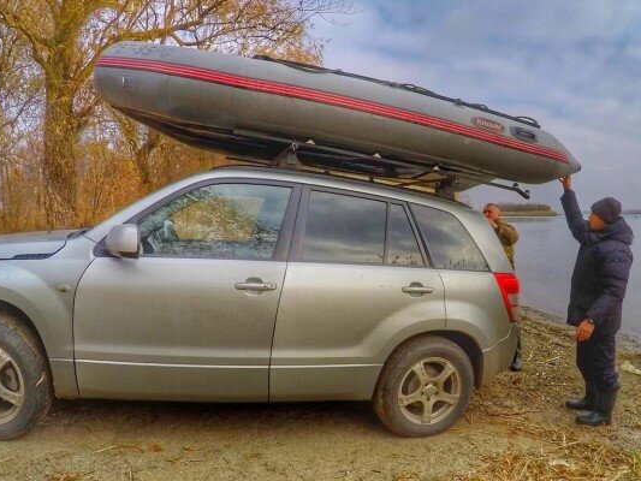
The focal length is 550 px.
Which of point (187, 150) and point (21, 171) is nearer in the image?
point (187, 150)

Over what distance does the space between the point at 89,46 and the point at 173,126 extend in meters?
9.68

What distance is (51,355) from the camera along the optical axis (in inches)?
133

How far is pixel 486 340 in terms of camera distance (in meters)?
3.89

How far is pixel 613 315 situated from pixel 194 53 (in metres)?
3.65

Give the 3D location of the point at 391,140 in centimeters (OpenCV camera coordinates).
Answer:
(52, -74, 402)

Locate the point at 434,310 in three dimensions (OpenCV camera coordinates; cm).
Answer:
(78, 48, 371)

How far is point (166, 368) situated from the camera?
3.37 m

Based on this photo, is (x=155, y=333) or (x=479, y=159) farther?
(x=479, y=159)

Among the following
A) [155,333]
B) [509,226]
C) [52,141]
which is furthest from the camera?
[52,141]

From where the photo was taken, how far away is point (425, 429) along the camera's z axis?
12.5 ft

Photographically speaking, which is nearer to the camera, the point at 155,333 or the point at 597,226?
the point at 155,333

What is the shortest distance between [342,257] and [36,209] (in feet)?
46.6

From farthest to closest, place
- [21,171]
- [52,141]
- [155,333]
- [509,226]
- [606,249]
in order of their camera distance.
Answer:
[21,171], [52,141], [509,226], [606,249], [155,333]

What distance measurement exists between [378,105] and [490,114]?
42.3 inches

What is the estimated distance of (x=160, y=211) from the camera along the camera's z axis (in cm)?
354

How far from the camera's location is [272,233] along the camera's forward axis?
360 centimetres

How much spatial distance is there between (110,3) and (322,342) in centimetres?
1091

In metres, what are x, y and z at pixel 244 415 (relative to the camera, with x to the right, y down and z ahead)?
(-0.55, 1.28, 4.02)

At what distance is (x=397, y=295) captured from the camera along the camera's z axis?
3638 mm

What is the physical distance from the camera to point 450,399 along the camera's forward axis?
3835mm

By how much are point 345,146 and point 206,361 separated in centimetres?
180

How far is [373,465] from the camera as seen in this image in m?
3.41
